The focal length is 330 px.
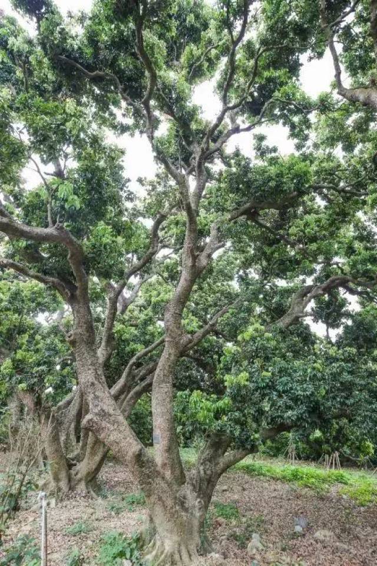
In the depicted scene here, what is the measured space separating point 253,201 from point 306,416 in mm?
4722

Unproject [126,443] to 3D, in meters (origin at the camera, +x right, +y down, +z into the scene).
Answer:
(-0.94, 2.46, 5.08)

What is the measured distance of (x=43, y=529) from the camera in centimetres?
371

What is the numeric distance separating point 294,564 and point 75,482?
5.54 metres

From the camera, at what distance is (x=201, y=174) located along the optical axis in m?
7.87

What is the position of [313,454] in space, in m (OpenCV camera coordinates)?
(6.11, 8.44, 16.30)

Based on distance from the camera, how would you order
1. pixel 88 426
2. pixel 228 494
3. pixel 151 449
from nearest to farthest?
pixel 88 426
pixel 228 494
pixel 151 449

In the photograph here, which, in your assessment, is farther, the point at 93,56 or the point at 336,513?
the point at 336,513

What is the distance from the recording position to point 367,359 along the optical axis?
726 centimetres

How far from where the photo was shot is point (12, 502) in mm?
5645

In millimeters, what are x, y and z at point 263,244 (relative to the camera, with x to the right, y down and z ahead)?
(2113, -1102, 9422)

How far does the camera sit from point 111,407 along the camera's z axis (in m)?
5.42

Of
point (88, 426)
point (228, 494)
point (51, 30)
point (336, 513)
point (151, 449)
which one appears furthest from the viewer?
point (151, 449)

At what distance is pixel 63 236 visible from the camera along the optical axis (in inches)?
219

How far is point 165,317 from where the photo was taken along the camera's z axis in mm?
6531

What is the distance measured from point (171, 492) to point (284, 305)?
6532 millimetres

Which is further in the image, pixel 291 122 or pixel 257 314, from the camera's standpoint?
pixel 257 314

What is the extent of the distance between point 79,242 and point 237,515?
680 cm

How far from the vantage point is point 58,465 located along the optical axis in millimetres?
8164

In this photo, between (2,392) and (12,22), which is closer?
(12,22)

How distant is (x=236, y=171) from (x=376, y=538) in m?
8.15

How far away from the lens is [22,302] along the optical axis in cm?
1026

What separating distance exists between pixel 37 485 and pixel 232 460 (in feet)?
15.2
